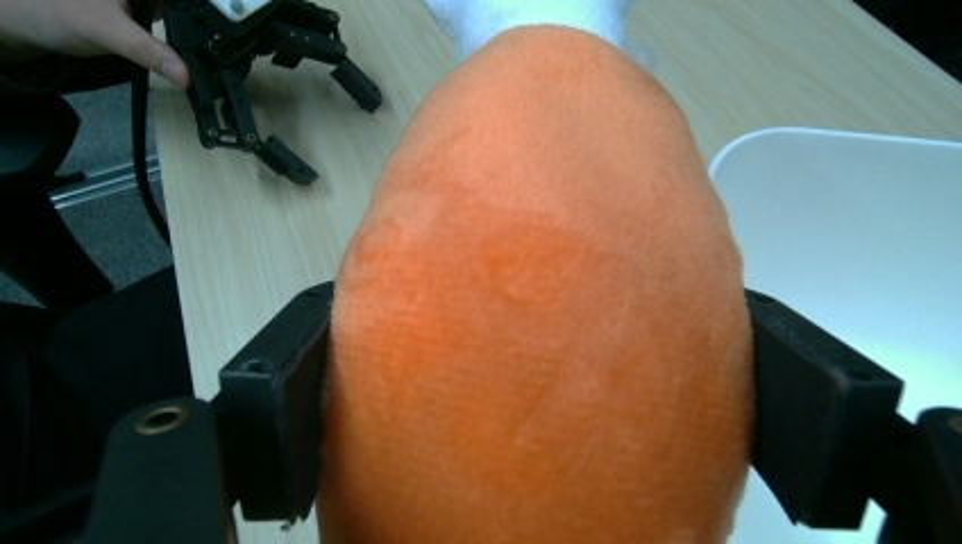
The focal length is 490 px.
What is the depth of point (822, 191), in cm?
19.7
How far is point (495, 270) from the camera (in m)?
0.062
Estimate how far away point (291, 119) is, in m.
0.391
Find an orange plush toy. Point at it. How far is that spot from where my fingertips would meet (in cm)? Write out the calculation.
Where the fingertips would meet: pixel (518, 309), depth ≈ 11.2 cm
Orange plush toy: pixel (538, 391), depth ≈ 6.0 cm
Ahead = object depth − fingertip depth = 6.0 − 11.2 = -5.2 cm
Right of the fingertips ≈ -0.2 cm
Down from the fingertips ≈ 0.6 cm
Total distance = √(ahead² + right² + down²) = √((-5.2)² + (-0.2)² + 0.6²) = 5.2 cm
